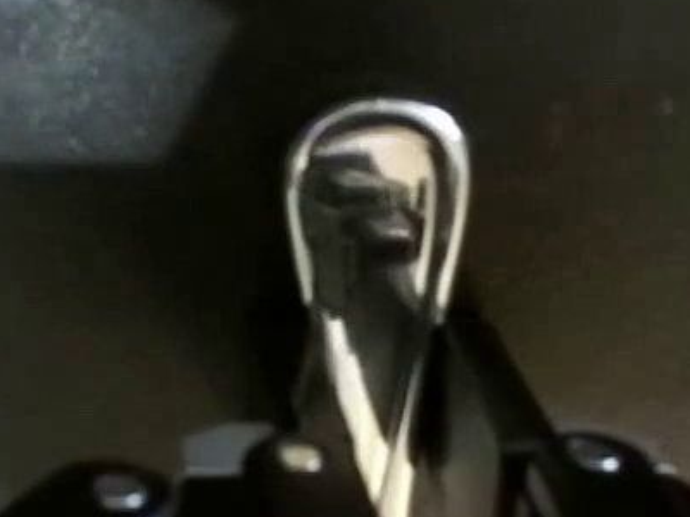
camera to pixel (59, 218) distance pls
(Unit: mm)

161

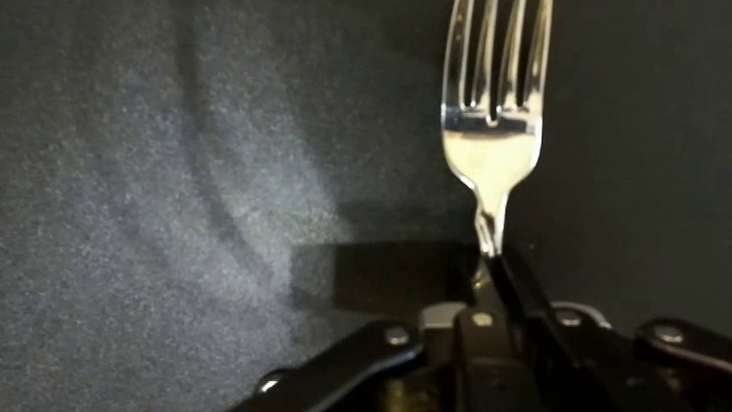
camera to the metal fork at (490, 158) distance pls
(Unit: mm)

165

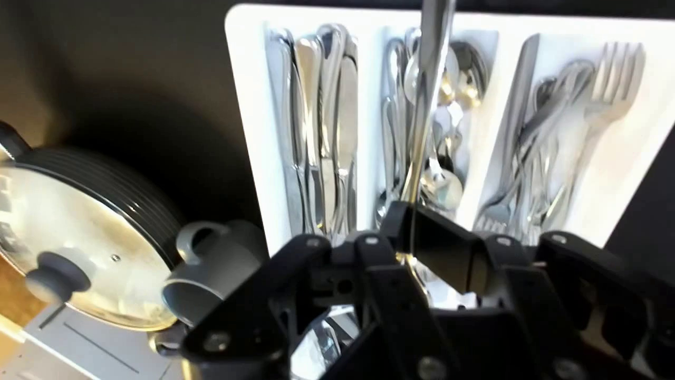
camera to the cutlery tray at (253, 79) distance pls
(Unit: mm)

300

